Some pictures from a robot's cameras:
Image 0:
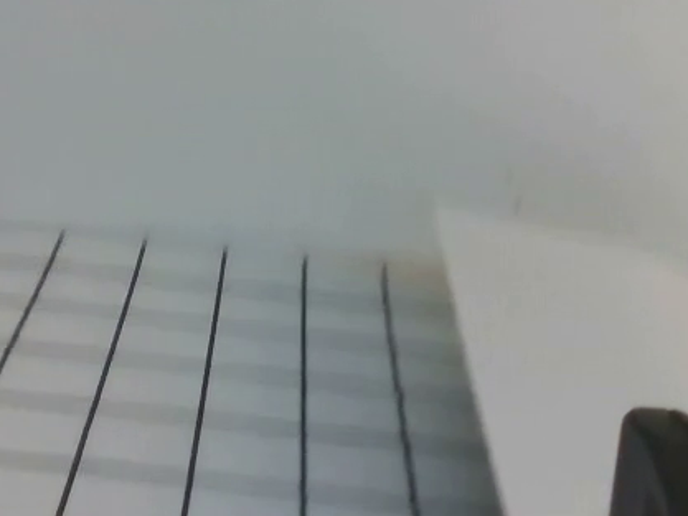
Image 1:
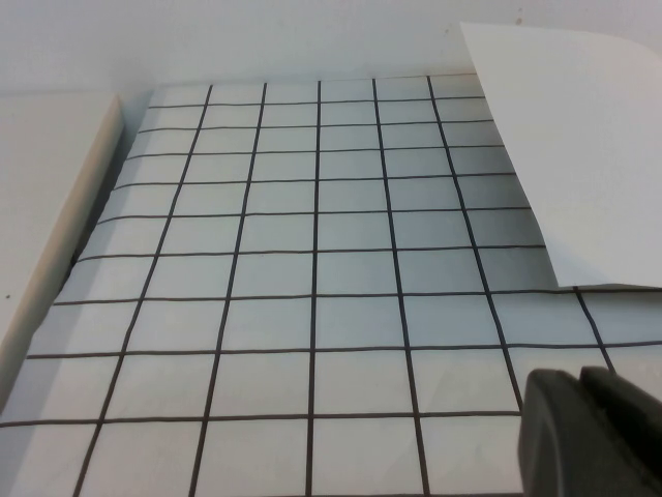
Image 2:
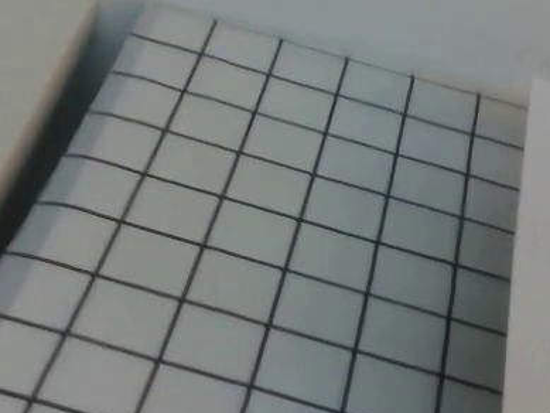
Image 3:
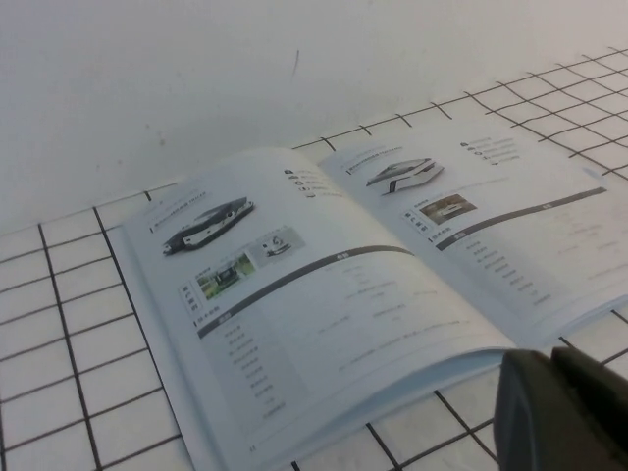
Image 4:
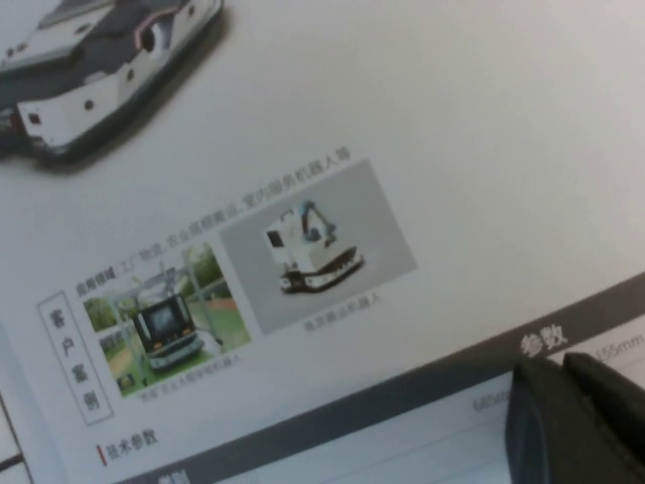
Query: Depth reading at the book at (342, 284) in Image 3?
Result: 40.1cm
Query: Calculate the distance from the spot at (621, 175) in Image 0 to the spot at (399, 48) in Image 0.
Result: 16.3cm
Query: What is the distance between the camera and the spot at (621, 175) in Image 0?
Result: 62.4cm
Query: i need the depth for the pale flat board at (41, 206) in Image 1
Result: 46.6cm
